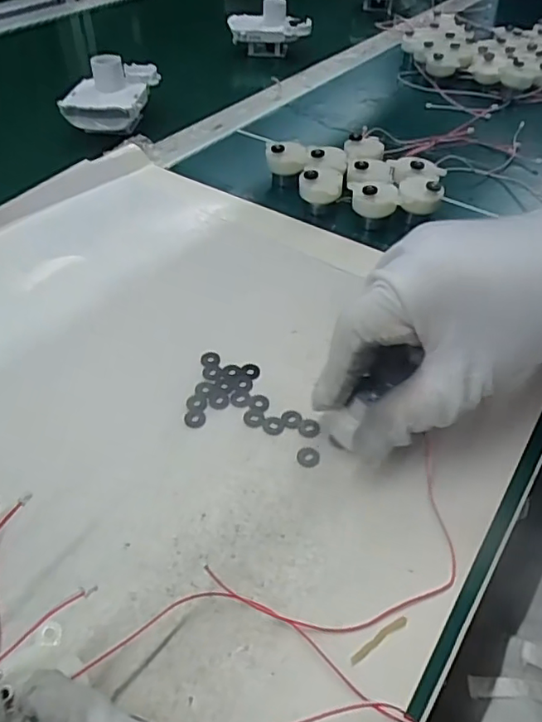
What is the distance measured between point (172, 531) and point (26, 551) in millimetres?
60

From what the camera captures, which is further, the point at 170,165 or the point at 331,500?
the point at 170,165

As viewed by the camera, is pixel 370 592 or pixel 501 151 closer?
pixel 370 592

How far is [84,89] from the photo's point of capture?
500 millimetres

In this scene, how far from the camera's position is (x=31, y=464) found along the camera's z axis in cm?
25.5

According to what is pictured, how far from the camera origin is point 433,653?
207mm

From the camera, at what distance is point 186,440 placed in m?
0.271

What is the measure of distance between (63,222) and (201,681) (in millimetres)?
316

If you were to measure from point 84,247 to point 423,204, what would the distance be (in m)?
0.241

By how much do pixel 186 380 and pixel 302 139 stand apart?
0.323 meters

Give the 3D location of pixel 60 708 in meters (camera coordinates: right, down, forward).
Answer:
(-0.060, 0.099, 0.156)

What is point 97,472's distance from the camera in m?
0.255

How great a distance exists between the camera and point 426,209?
1.292 feet

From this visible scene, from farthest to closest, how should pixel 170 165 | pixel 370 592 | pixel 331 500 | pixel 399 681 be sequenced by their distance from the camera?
pixel 170 165, pixel 331 500, pixel 370 592, pixel 399 681

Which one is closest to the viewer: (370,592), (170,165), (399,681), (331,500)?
(399,681)

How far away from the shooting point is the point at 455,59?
58.3cm

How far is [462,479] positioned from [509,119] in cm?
43.0

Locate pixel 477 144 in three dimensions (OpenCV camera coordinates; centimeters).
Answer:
(18.6, -19.5, 49.3)

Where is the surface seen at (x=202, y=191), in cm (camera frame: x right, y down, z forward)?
(-5.5, -13.6, 43.9)

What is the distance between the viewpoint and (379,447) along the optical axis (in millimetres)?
241

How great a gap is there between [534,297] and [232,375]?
0.153m

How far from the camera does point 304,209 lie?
16.43 inches

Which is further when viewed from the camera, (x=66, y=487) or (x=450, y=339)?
(x=66, y=487)
